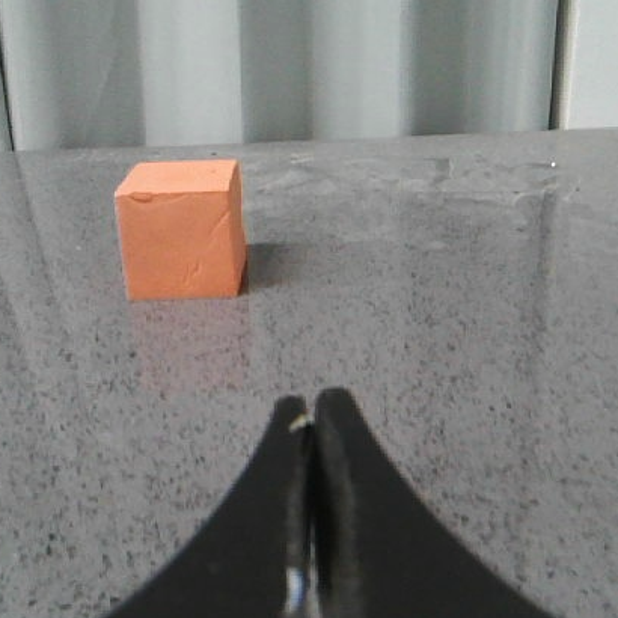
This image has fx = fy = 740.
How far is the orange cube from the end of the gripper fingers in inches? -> 11.1
